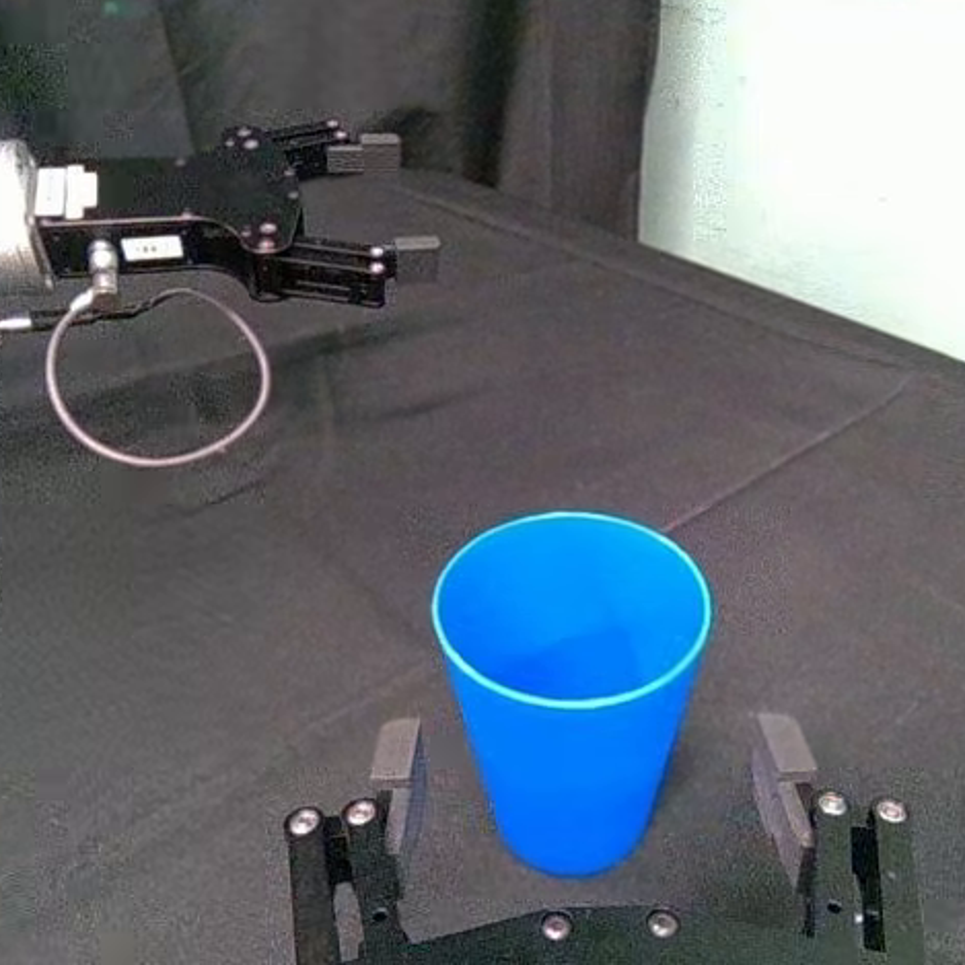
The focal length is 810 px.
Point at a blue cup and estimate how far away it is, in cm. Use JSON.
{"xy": [573, 616], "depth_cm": 22.7}
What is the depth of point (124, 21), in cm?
66.1
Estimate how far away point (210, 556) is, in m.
0.329
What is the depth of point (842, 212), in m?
0.765
